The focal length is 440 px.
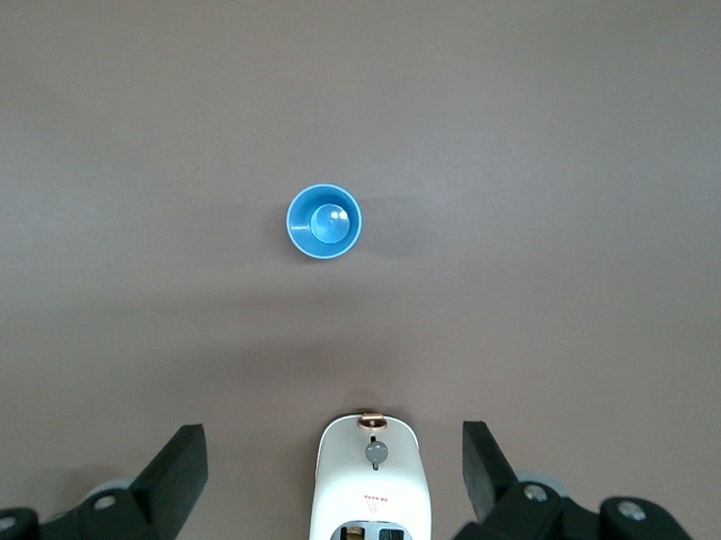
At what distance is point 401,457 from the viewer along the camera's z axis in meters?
0.490

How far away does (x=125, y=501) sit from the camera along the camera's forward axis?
105 millimetres

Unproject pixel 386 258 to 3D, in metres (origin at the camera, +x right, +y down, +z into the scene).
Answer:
(0.032, -0.018, 0.586)

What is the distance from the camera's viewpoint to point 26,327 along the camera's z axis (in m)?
0.599

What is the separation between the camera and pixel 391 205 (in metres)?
0.579

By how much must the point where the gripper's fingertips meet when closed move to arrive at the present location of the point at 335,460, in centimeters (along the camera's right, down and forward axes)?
(-2.1, 15.3, 32.4)

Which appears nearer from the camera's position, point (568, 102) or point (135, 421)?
point (568, 102)

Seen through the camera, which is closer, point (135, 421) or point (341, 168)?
point (341, 168)

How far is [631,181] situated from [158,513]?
2.103 feet

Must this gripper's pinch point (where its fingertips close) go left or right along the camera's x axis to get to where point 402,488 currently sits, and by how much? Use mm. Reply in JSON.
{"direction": "right", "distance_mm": 51}

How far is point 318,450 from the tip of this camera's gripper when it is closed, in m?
0.494

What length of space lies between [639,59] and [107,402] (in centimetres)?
85.3

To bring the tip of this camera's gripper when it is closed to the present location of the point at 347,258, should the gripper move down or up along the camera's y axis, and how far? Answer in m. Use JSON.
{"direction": "up", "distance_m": 0.078}

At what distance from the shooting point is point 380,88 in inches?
22.20

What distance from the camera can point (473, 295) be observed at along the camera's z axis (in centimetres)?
59.0

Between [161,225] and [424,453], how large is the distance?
0.481 meters

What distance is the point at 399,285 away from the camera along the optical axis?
0.590 meters

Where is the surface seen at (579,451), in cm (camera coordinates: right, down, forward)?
(30.6, 25.5, 61.1)

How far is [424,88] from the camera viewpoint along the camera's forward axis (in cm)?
56.3

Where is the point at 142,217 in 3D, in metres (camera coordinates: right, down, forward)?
(-0.297, -0.073, 0.583)

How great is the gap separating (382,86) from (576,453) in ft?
1.880

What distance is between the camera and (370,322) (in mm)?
595

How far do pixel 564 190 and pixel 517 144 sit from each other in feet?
0.289

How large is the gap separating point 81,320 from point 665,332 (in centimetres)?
80.4

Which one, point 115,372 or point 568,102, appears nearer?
point 568,102
